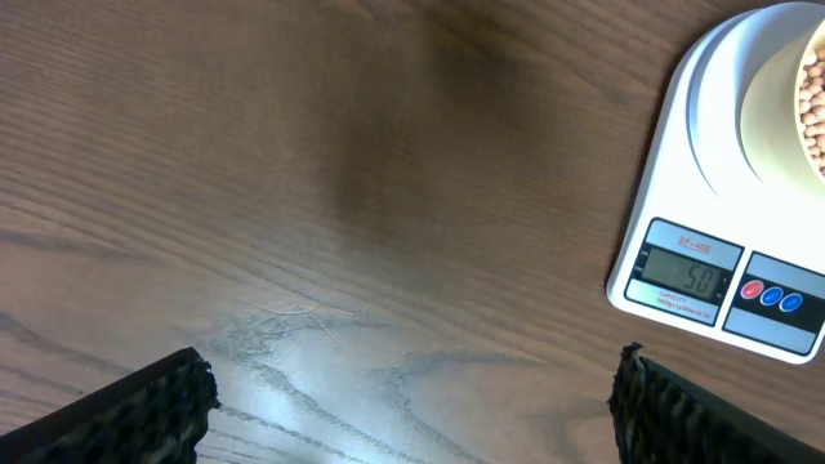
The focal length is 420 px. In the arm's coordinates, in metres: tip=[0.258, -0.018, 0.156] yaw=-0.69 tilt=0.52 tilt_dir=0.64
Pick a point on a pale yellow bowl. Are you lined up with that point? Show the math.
Pale yellow bowl: at (786, 168)
Going straight down, the gripper lands at: (378, 298)
Offset right in the image ~ 0.221 m
Offset up in the image ~ 0.076 m
Image right, in the arm's axes = (cos(yaw), sin(yaw)) = (cos(-0.69), sin(-0.69)) = (0.771, -0.637)
Image up, in the arm's axes = (-sin(yaw), cos(yaw)) = (0.637, 0.771)
Move = offset right * image right + offset up * image up = 0.221 * (0.771, -0.637) + 0.076 * (0.637, 0.771) = (0.219, -0.082) m
Goal = tip + move = (0.258, -0.018) + (0.219, -0.082) = (0.477, -0.100) m
Length of the move = sqrt(0.219**2 + (-0.082)**2) = 0.234 m
Lined up (within 0.02 m)? 0.234 >= 0.02, so no
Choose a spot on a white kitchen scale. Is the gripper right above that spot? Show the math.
White kitchen scale: at (719, 268)
Going straight down, the gripper lands at: (378, 298)
Offset right in the image ~ 0.216 m
Offset up in the image ~ 0.019 m
Image right, in the arm's axes = (cos(yaw), sin(yaw)) = (cos(-0.69), sin(-0.69)) = (0.771, -0.637)
Image up, in the arm's axes = (-sin(yaw), cos(yaw)) = (0.637, 0.771)
Move = offset right * image right + offset up * image up = 0.216 * (0.771, -0.637) + 0.019 * (0.637, 0.771) = (0.179, -0.123) m
Goal = tip + move = (0.258, -0.018) + (0.179, -0.123) = (0.437, -0.141) m
Length of the move = sqrt(0.179**2 + (-0.123)**2) = 0.217 m
Lined up (within 0.02 m)? 0.217 >= 0.02, so no
